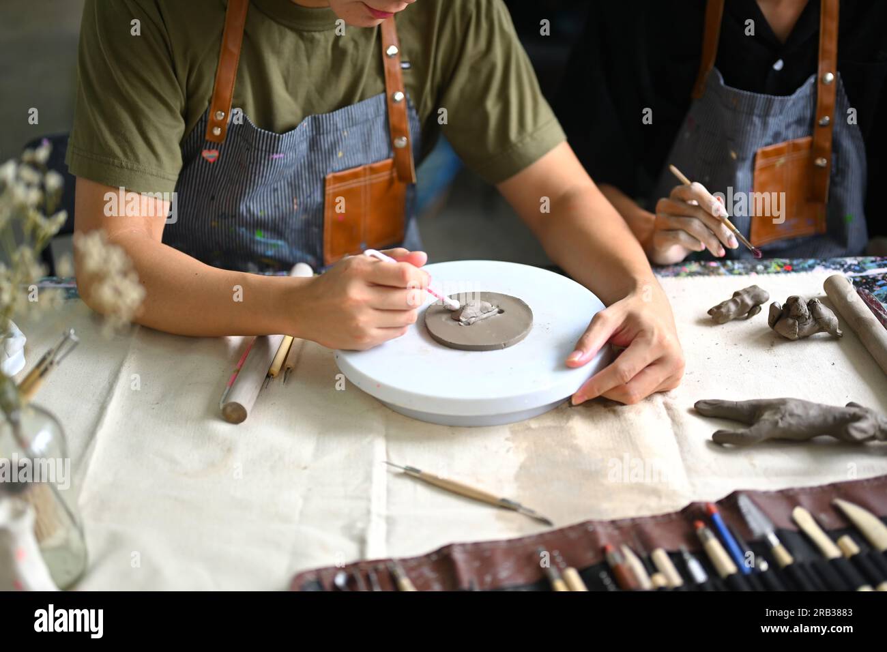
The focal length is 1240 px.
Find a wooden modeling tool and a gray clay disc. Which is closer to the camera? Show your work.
Wooden modeling tool: at (470, 492), depth ~ 107.1 cm
Gray clay disc: at (481, 328), depth ~ 119.3 cm
Compare the depths: 107.1 < 119.3
Closer to the camera: wooden modeling tool
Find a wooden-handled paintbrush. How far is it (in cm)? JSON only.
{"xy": [722, 217], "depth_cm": 132.8}
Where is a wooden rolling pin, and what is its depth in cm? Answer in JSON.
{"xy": [254, 369], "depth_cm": 119.8}
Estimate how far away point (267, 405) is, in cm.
117.9
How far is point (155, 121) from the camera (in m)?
1.302
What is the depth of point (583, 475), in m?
1.093
